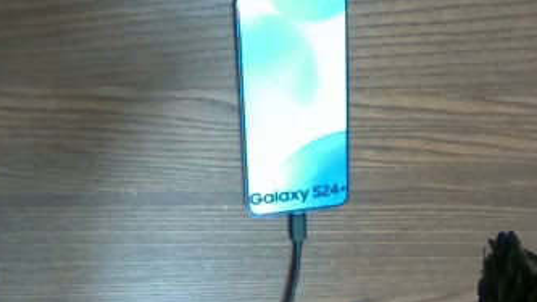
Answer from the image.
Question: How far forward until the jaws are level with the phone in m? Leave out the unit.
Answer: 0.245

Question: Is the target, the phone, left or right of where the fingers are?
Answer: right

